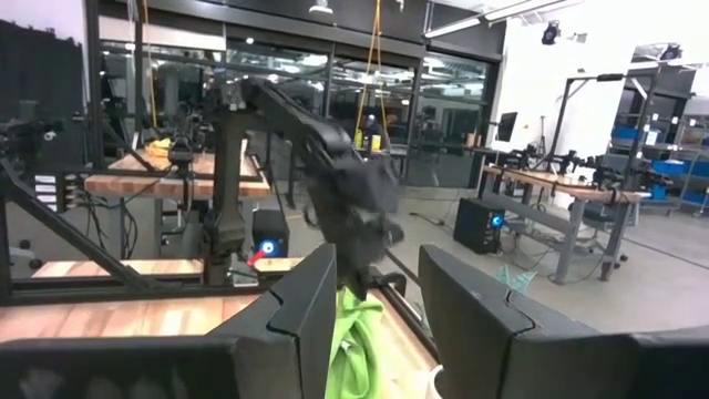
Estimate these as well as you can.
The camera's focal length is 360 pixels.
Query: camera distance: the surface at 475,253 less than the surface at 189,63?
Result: Yes.
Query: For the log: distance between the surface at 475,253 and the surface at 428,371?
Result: Approximately 3.28 m.
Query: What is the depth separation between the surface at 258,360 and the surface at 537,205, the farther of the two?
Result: Approximately 3.63 m.
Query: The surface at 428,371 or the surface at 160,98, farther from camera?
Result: The surface at 160,98.
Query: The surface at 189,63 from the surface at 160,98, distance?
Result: Approximately 0.59 m.
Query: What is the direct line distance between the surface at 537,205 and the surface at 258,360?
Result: Approximately 4.10 m.
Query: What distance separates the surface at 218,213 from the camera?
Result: Approximately 0.70 m.
